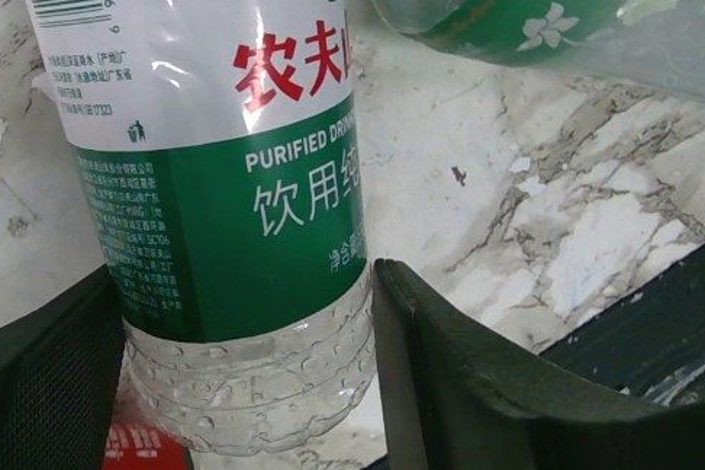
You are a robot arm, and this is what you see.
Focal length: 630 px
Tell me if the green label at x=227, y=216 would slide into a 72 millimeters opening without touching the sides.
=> yes
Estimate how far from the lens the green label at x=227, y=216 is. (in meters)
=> 0.108
